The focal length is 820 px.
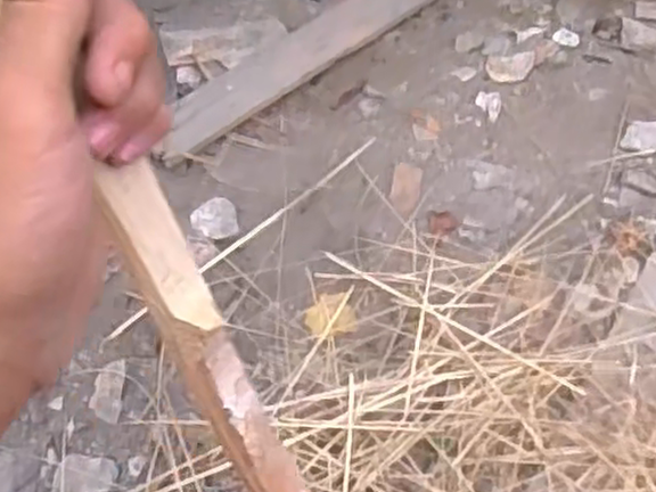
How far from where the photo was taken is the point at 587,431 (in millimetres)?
862

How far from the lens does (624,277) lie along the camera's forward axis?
3.368 ft

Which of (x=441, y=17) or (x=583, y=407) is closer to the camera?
(x=583, y=407)

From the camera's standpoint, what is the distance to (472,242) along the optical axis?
106.6 cm

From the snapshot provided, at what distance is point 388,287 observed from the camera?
102.5 cm

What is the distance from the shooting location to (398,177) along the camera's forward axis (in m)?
1.107

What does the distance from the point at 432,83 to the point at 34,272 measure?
42.41 inches

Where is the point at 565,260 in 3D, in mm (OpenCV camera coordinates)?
(297, 18, 1035)

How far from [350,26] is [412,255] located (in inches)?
16.43

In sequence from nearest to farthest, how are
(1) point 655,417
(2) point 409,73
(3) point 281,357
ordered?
1. (1) point 655,417
2. (3) point 281,357
3. (2) point 409,73

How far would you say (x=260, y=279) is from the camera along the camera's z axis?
1056 millimetres

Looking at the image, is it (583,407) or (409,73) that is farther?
(409,73)

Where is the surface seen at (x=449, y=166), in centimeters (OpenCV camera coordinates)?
(16.9, -11.0, 114.5)

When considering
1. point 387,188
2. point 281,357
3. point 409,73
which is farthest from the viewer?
point 409,73

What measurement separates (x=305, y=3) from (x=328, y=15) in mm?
47

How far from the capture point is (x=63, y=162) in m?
0.202

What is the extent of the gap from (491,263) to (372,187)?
0.620 ft

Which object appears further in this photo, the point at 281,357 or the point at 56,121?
the point at 281,357

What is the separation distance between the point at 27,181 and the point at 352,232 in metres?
0.888

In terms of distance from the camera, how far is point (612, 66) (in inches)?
48.17

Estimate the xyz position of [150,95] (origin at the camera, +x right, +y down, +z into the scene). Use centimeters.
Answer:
(-5.3, -4.5, 24.6)

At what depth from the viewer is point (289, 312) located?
1.030 m

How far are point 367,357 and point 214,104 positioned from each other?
1.474 ft
